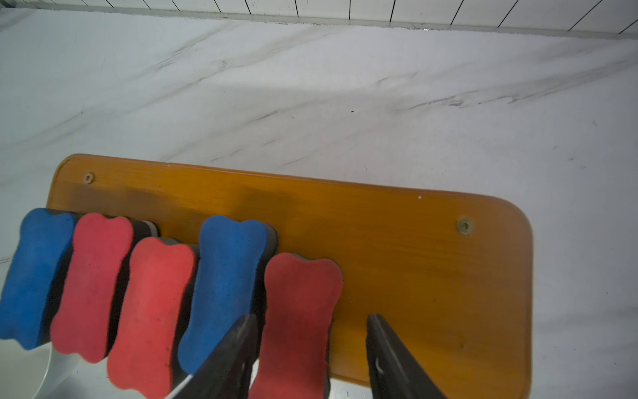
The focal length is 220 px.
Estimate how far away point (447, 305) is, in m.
0.113
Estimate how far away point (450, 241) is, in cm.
11.7
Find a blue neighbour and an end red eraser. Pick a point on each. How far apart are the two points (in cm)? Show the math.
Blue neighbour: pixel (227, 276), depth ≈ 11.1 cm
End red eraser: pixel (300, 293), depth ≈ 10.3 cm
Difference across the image ≈ 3.7 cm
Depth difference = 11.1 − 10.3 = 0.8 cm
Distance = √(difference across the image² + depth difference²) = √(3.7² + 0.8²) = 3.8 cm
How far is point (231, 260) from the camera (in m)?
0.112
